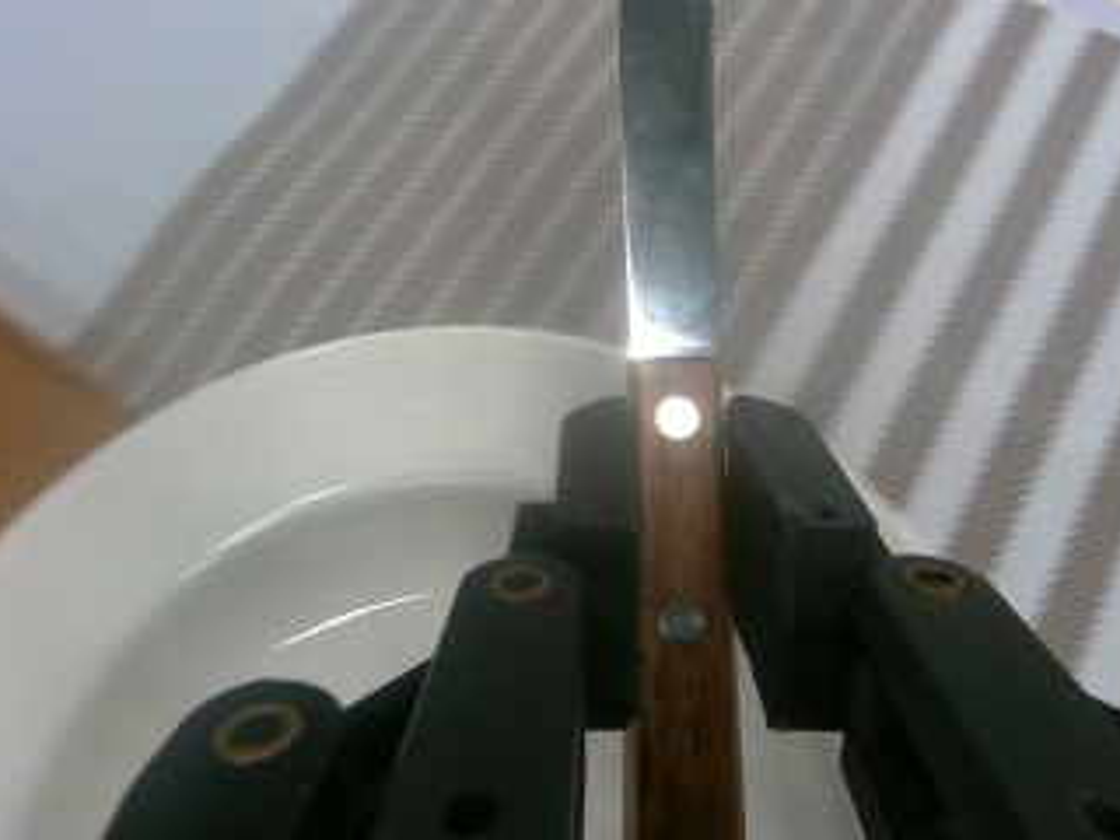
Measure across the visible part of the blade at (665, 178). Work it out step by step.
Actual size: about 1.1 cm
Edge pixels: (623, 179), (711, 177)
Size in the image = sqrt((711 - 623)^2 + (179 - 177)^2) = 88 px
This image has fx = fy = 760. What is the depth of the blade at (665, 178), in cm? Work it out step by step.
Distance = focal length * actual size / size in the image = 760 * 1.1 / 88 = 9.5 cm
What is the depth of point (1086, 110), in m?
0.200
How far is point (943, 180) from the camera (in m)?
0.195
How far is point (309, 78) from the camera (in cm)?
21.1
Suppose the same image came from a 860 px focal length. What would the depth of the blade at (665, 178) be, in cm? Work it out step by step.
Distance = focal length * actual size / size in the image = 860 * 1.1 / 88 = 10.8 cm
